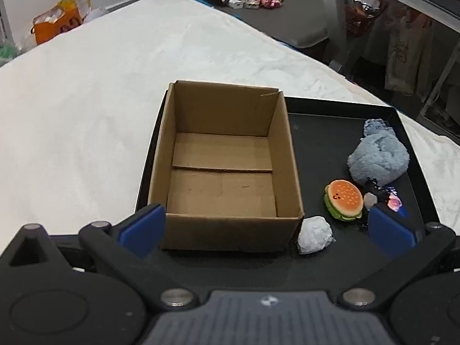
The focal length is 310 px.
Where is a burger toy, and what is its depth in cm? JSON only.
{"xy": [343, 199], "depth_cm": 40.0}
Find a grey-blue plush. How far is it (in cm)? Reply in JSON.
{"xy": [379, 160], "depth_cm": 42.0}
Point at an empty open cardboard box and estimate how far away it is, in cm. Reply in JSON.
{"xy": [226, 162], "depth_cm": 44.0}
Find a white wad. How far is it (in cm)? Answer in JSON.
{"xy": [314, 234], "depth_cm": 35.9}
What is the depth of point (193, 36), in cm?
69.9
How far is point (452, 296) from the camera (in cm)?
5.3
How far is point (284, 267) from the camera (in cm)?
35.3
